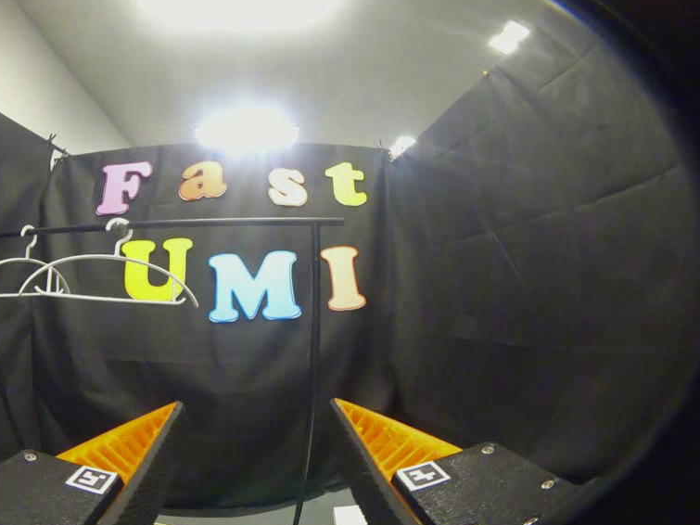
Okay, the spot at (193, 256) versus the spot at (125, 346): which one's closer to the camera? the spot at (125, 346)
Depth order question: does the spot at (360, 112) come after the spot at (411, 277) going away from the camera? yes
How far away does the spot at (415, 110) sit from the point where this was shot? approximately 2738 mm
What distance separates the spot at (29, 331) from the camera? approximately 652 mm
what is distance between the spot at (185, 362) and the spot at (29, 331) approximately 781 mm
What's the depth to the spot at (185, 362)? approximately 933 mm
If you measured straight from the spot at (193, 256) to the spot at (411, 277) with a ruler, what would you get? approximately 920 mm
